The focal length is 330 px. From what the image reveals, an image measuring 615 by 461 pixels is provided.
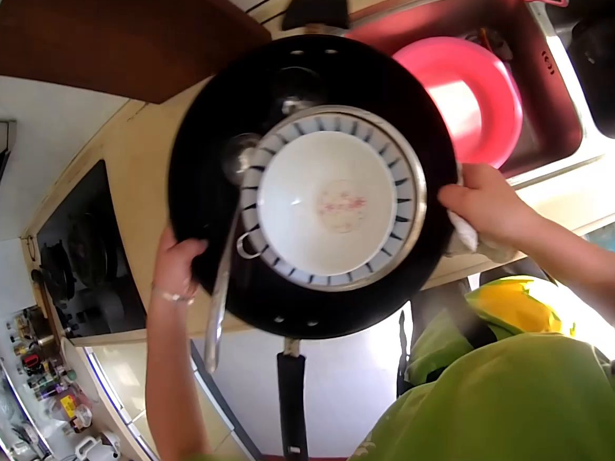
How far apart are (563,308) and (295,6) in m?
0.56

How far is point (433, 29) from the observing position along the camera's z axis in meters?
0.51

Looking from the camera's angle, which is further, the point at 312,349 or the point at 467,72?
the point at 312,349

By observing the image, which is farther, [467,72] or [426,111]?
[467,72]

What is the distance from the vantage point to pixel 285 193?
0.31 m

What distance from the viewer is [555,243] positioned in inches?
8.59

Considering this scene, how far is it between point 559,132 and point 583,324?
344mm

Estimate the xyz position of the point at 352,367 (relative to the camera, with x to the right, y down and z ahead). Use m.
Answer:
(0.166, 0.587, 1.293)

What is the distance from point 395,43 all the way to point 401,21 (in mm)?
57

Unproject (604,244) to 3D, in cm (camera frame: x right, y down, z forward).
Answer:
(91.7, 6.8, 69.8)

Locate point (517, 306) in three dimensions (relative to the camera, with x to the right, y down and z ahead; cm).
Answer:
(28.4, 11.4, 37.3)

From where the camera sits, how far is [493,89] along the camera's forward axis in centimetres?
49.9

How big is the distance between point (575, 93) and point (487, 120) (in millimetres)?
210

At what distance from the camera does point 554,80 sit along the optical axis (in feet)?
1.25

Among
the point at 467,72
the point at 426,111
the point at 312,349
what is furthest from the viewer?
the point at 312,349

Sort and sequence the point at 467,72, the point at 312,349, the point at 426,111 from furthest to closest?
1. the point at 312,349
2. the point at 467,72
3. the point at 426,111

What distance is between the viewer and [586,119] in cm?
34.9

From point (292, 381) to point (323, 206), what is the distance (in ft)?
0.66

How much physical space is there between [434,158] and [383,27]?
0.36 m

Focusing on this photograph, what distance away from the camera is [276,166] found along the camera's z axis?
0.968ft

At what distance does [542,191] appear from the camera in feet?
1.28

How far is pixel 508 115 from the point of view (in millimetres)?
494
